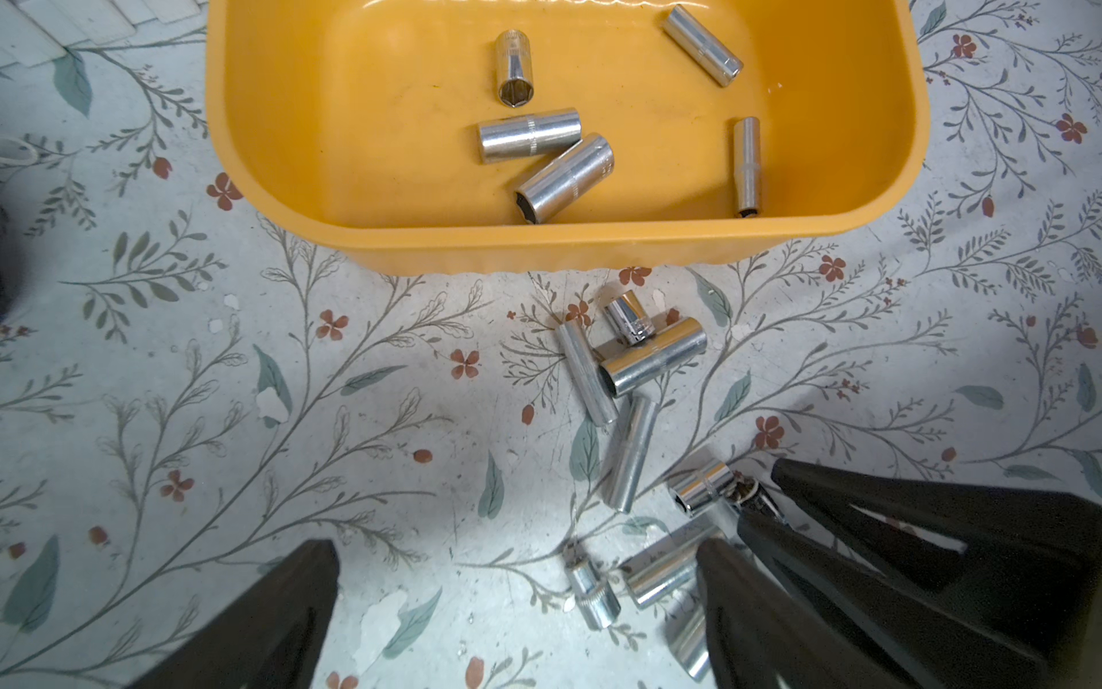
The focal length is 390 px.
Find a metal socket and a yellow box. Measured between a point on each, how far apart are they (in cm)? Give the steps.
Metal socket: at (679, 343), depth ≈ 17.2 cm
Yellow box: at (350, 89), depth ≈ 19.1 cm
Gap across the image ≈ 19.4 cm
Depth gap = 19.1 - 17.2 = 1.9 cm
Straight-line distance = √(gap across the image² + depth gap²) = √(19.4² + 1.9²) = 19.5 cm
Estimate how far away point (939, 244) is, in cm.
20.1
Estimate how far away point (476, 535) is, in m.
0.167
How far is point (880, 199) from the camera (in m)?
0.129
